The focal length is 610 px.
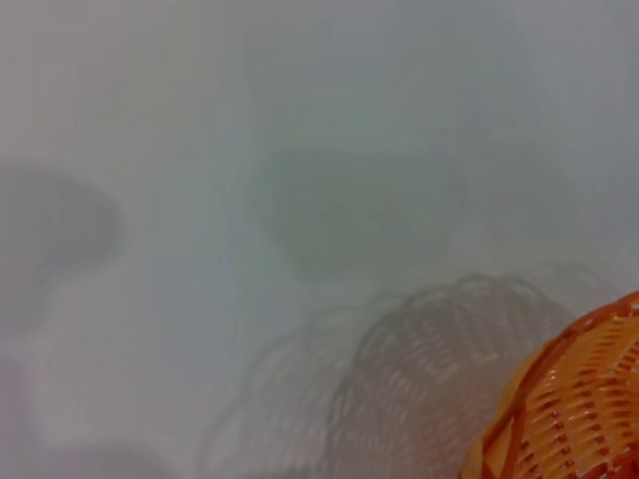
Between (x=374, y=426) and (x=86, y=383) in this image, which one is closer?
(x=86, y=383)

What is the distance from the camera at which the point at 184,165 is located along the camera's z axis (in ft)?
0.706

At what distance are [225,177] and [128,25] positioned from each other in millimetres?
63

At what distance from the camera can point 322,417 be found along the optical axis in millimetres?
217

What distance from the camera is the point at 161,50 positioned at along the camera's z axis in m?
0.223

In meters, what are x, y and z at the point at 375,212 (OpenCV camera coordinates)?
(0.027, -0.013, 0.257)

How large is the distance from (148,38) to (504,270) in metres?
0.187

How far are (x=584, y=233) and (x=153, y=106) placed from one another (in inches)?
9.42

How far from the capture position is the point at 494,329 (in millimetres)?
276

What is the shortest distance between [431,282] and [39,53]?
173 mm

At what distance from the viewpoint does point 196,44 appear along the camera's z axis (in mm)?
232

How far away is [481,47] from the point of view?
0.330 meters

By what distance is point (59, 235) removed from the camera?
186 mm

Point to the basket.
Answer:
[578,409]

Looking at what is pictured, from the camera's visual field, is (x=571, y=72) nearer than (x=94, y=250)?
No

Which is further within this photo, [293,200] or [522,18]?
[522,18]

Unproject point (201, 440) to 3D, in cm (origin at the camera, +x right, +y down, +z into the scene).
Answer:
(-3.5, 6.2, 19.2)

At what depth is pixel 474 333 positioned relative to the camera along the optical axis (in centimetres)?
26.9
